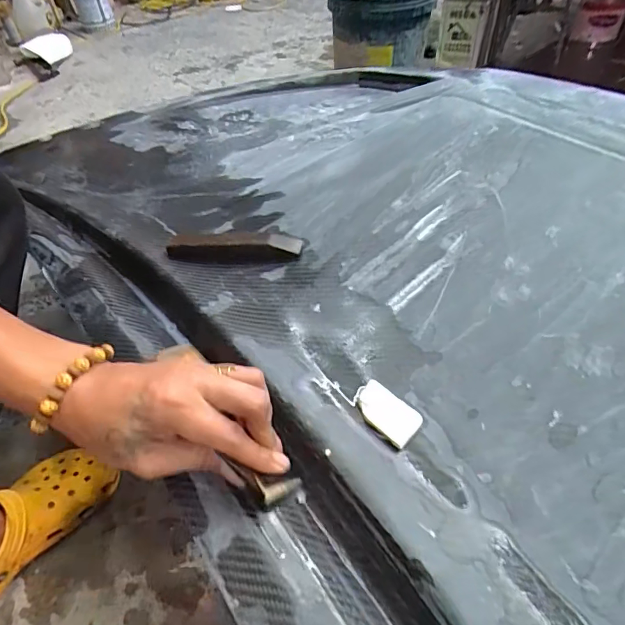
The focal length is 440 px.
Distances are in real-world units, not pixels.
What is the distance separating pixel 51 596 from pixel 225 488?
0.410 meters

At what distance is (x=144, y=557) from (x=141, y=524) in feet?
0.138

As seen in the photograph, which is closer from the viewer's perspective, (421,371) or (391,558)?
(391,558)

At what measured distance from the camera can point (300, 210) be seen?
0.467m

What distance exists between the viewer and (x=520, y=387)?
0.313 meters

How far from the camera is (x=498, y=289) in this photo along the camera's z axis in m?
0.358

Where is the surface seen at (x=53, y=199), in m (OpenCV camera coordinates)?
(-0.333, -0.145, 0.548)

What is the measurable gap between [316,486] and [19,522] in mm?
428

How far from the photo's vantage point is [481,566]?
0.255m

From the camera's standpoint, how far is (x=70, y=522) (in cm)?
56.0

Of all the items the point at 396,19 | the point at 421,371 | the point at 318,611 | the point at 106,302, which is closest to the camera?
the point at 318,611

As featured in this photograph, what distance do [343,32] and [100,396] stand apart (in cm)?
136.2

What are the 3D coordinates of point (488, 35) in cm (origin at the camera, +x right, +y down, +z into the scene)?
(65.8, -103.6, 164.1)

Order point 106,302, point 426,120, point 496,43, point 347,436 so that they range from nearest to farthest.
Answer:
point 347,436 → point 106,302 → point 426,120 → point 496,43

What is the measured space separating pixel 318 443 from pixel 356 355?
0.268 ft

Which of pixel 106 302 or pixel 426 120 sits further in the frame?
pixel 426 120

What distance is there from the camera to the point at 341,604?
0.261 meters

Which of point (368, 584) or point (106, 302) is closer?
point (368, 584)

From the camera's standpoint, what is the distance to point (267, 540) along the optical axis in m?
0.277

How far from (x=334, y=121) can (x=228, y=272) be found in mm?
337

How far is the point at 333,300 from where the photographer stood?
0.389 m

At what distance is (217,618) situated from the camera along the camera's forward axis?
50.6cm

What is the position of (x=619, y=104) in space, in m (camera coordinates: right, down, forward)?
(0.468, -0.319, 0.679)
